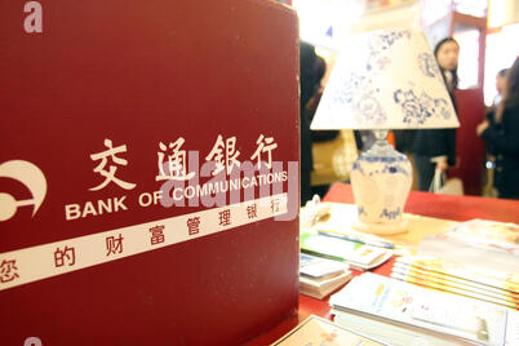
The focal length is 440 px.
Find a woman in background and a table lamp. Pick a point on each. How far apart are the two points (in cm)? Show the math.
Woman in background: at (438, 140), depth ≈ 241.4 cm
Table lamp: at (381, 107), depth ≈ 104.0 cm
Gap in the image plane ≈ 79.7 cm
Depth gap = 241.4 − 104.0 = 137.4 cm
Distance = √(gap in the image plane² + depth gap²) = √(79.7² + 137.4²) = 158.8 cm
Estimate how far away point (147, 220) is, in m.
0.538
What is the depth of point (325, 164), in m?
1.712
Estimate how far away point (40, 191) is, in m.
0.470
